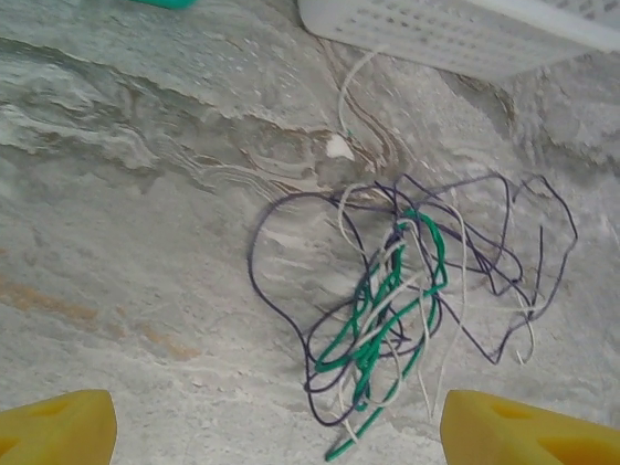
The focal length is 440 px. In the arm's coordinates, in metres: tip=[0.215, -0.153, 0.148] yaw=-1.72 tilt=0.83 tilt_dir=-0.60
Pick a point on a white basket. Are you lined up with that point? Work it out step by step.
White basket: at (485, 32)
Spot straight below the gripper: (157, 392)
Gap right in the picture ≈ 0.176 m
Gap up in the picture ≈ 0.219 m
Picture right, in the arm's axes = (cos(yaw), sin(yaw)) = (cos(-1.72), sin(-1.72)) = (-0.149, -0.989)
Picture up, in the arm's axes = (-sin(yaw), cos(yaw)) = (0.989, -0.149)
Move = gap right · picture right + gap up · picture up = 0.176 · (-0.149, -0.989) + 0.219 · (0.989, -0.149) = (0.190, -0.207) m
New position = tip + move = (0.215, -0.153) + (0.190, -0.207) = (0.405, -0.360) m
Distance to move = √(0.190² + (-0.207)²) = 0.281 m
Lined up (within 0.02 m)? 0.281 ≥ 0.02, so no
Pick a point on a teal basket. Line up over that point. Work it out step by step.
Teal basket: at (176, 1)
Spot straight below the gripper: (157, 392)
Gap right in the picture ≈ -0.010 m, after correcting for the viewing angle (in raw pixels, the point is right of the landing spot)
Gap up in the picture ≈ 0.213 m
Picture right, in the arm's axes = (cos(yaw), sin(yaw)) = (cos(-1.72), sin(-1.72)) = (-0.149, -0.989)
Picture up, in the arm's axes = (-sin(yaw), cos(yaw)) = (0.989, -0.149)
Move = gap right · picture right + gap up · picture up = -0.010 · (-0.149, -0.989) + 0.213 · (0.989, -0.149) = (0.212, -0.022) m
New position = tip + move = (0.215, -0.153) + (0.212, -0.022) = (0.427, -0.175) m
Distance to move = √(0.212² + (-0.022)²) = 0.213 m
Lined up before the move (within 0.02 m)? 0.213 ≥ 0.02, so no
